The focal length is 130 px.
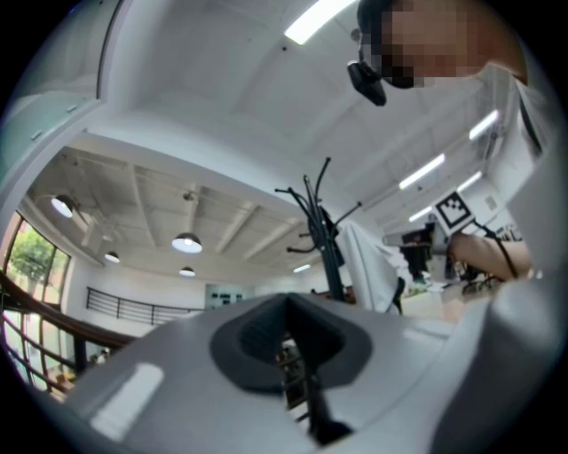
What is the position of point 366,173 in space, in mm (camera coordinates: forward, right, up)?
(2935, 2078, 1361)

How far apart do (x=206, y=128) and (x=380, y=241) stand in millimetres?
4862

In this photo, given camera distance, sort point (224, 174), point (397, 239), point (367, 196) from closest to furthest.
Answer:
point (397, 239)
point (224, 174)
point (367, 196)

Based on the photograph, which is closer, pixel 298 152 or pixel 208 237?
pixel 298 152

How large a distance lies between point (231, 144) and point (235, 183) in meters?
0.598

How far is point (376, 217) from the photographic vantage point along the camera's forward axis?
4.364 meters

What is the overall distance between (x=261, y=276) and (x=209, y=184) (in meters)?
6.198

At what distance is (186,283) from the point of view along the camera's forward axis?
4.311 m

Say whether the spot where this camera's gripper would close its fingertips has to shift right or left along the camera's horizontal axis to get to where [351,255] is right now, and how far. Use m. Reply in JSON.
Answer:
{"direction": "right", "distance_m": 0.171}

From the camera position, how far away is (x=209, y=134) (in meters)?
1.137

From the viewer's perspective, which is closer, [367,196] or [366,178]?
[366,178]

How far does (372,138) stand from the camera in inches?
87.06

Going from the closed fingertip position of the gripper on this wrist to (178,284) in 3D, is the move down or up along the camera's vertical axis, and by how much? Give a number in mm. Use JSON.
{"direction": "down", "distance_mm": 2147}

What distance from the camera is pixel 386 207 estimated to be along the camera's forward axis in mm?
3919

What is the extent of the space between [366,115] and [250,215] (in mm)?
3702

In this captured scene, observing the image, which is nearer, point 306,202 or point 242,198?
point 306,202

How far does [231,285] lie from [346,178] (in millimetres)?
6326

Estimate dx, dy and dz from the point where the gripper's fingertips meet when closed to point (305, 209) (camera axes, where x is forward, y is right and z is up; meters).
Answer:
(0.330, 0.062, 0.111)

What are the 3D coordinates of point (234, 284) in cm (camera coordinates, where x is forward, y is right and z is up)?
(553.0, -224.7, -258.0)

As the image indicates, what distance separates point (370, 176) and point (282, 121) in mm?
2580

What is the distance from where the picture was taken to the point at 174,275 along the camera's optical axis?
13.381 ft

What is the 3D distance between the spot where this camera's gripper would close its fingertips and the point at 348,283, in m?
6.408

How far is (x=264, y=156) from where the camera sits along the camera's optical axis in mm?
1605

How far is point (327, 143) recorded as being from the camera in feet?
7.713

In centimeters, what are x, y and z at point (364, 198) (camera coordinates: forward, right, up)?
(371.0, 244.6, 89.0)

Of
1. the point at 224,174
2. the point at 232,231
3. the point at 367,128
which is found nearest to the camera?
the point at 224,174

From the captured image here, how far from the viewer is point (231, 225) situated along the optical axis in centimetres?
418.2
